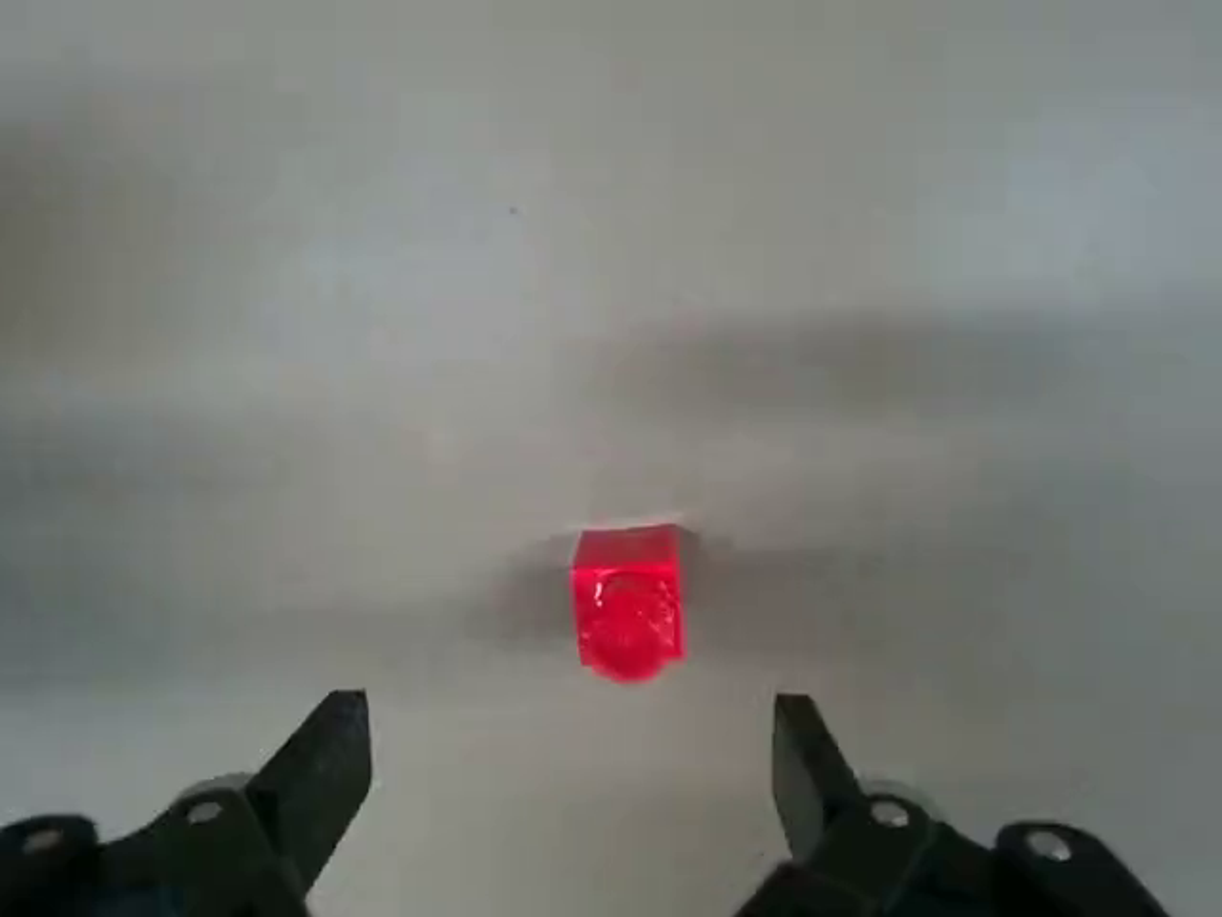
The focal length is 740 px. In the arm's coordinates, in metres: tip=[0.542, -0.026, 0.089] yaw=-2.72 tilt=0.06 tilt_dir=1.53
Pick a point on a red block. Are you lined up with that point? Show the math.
Red block: pixel (627, 602)
Going straight down, the gripper lands at: (594, 609)
Gap right in the picture ≈ 0.010 m
Gap up in the picture ≈ 0.002 m
Picture right, in the arm's axes = (cos(yaw), sin(yaw)) = (cos(-2.72), sin(-2.72)) = (-0.912, -0.409)
Picture up, in the arm's axes = (-sin(yaw), cos(yaw)) = (0.409, -0.912)
Move = gap right * picture right + gap up * picture up = 0.010 * (-0.912, -0.409) + 0.002 * (0.409, -0.912) = (-0.008, -0.006) m
Target = tip + move = (0.542, -0.026) + (-0.008, -0.006) = (0.534, -0.032) m
Distance to move = sqrt((-0.008)^2 + (-0.006)^2) = 0.010 m
Lined up (within 0.02 m)? 0.010 < 0.02, so yes
